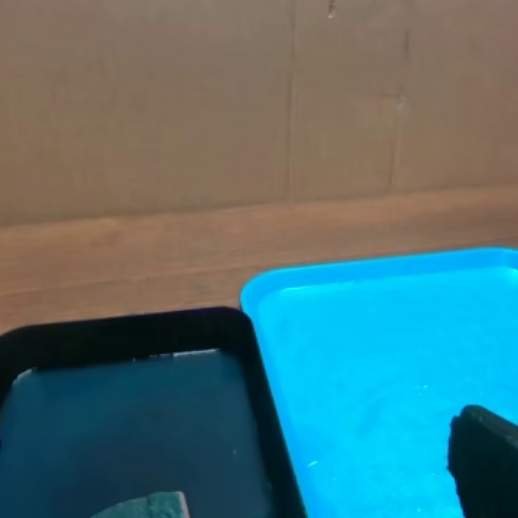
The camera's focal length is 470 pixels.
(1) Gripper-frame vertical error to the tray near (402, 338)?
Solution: Down: 148 mm
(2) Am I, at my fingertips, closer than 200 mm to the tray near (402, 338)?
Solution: Nope
